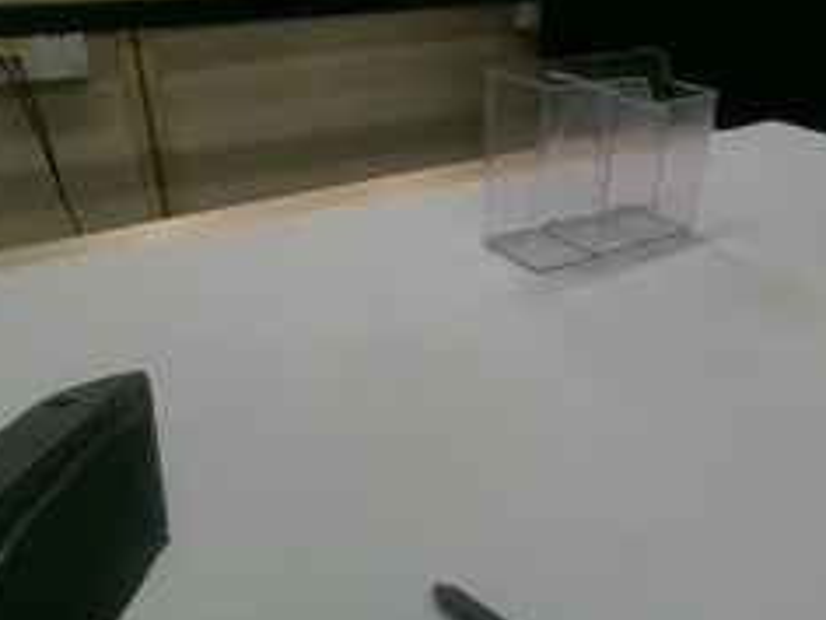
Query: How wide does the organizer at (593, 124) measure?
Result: About 13.1 cm, judging by the image.
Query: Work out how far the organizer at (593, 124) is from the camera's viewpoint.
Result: Around 39.4 cm.
